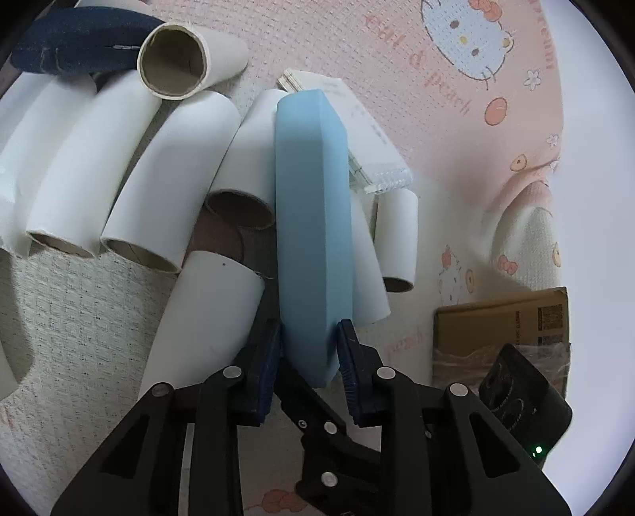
Query: Depth estimate for the surface at <205, 181>, please. Answer in inches.
Result: 4.2 inches.
Query: Depth estimate for the surface at <412, 256>, please. Answer in inches.
Result: 8.2 inches.
Query: Depth estimate for the surface at <369, 139>, please. Answer in inches.
Result: 7.1 inches.
Query: Depth estimate for the surface at <106, 199>, please. Answer in inches.
Result: 3.2 inches.
Query: Depth estimate for the surface at <207, 169>, please. Answer in inches.
Result: 4.2 inches.
Query: Depth estimate for the surface at <169, 380>, please. Answer in inches.
Result: 3.1 inches.
